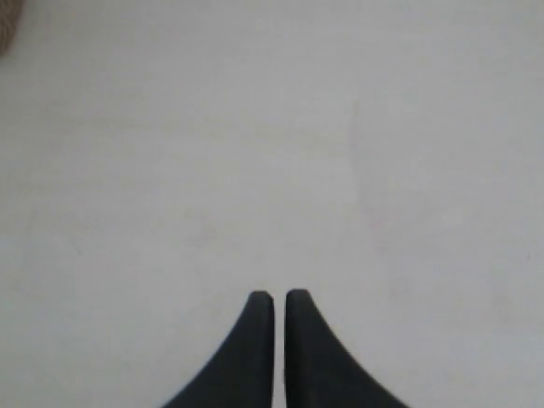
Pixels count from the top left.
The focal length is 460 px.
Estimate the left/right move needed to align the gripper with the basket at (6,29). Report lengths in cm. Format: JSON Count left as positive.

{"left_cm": 22.7}

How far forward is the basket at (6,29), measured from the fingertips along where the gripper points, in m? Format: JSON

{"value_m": 0.314}

